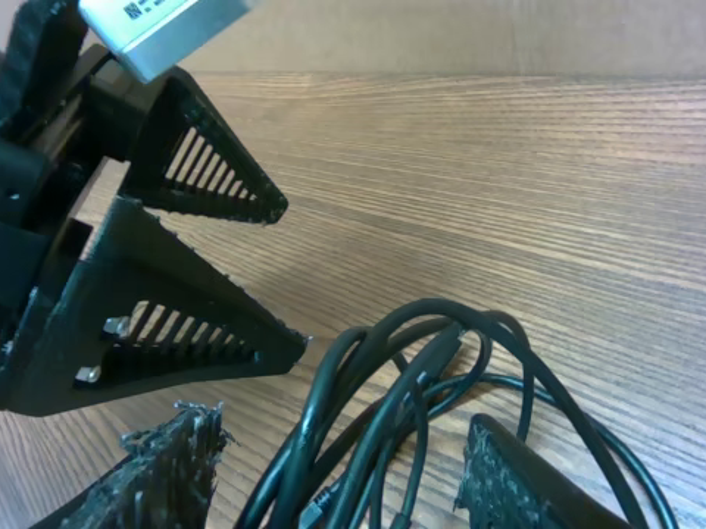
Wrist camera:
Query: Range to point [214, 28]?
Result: 12.0 cm.
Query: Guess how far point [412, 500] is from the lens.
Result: 21.4 cm.
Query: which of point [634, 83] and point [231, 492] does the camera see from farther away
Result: Point [634, 83].
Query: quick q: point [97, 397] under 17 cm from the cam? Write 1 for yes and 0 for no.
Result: 1
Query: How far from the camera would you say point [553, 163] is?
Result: 30.8 cm.
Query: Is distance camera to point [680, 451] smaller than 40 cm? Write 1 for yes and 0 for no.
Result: 1
